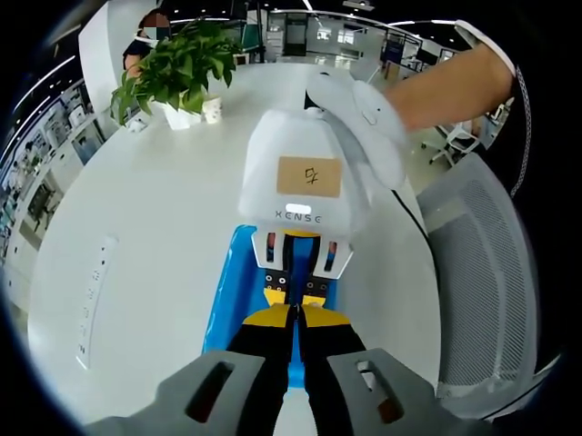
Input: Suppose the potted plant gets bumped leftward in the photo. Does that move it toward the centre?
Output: No
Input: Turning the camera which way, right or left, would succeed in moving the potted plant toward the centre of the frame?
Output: Left
